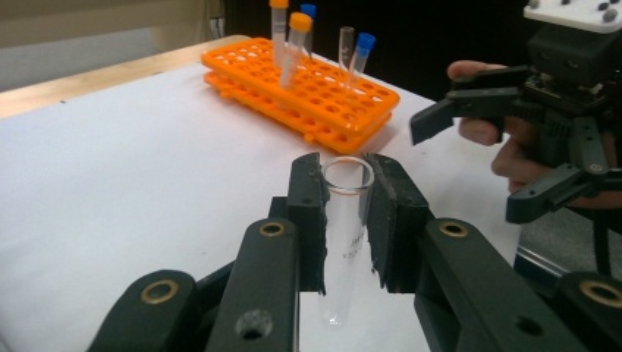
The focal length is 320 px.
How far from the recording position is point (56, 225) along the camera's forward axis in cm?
24.9

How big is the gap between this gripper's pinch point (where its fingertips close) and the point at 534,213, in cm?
13.3

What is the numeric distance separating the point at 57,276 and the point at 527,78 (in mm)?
377

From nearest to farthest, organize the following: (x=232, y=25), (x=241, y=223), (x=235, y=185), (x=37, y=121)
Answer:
(x=241, y=223) → (x=235, y=185) → (x=37, y=121) → (x=232, y=25)

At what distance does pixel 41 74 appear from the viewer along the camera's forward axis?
1.65 metres

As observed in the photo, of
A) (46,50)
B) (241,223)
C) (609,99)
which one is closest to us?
(609,99)

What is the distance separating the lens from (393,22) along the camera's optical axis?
105.3cm

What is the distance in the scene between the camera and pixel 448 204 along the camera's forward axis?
1.091ft

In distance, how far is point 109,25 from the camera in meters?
1.42

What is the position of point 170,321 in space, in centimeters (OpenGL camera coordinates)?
(-2.3, -2.3, -5.1)

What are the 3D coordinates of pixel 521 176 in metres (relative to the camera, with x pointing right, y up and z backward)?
(0.168, 0.000, -0.252)

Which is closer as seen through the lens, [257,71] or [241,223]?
[241,223]

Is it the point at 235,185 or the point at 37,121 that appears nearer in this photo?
the point at 235,185

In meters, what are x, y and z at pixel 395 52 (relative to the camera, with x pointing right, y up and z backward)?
(0.291, 0.428, -1.095)

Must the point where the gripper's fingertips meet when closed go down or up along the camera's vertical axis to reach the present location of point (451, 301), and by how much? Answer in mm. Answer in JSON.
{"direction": "down", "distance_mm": 21}

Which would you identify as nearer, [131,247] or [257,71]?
[131,247]

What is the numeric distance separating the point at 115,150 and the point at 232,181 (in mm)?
127

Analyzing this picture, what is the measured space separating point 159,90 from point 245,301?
1.446 ft

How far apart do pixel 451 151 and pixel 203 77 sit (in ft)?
1.12

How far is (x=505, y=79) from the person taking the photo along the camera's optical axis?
261mm

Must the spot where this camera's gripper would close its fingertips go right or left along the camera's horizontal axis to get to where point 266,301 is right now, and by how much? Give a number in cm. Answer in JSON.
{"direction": "left", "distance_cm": 1.7}

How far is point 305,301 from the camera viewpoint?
232 millimetres

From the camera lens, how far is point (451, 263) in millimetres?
61

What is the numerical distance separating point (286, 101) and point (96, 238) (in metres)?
0.23

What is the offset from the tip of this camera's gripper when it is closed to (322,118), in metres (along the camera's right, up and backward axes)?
(0.002, 0.065, -0.236)

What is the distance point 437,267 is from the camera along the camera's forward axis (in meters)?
0.07

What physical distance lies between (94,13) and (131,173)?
1.47 meters
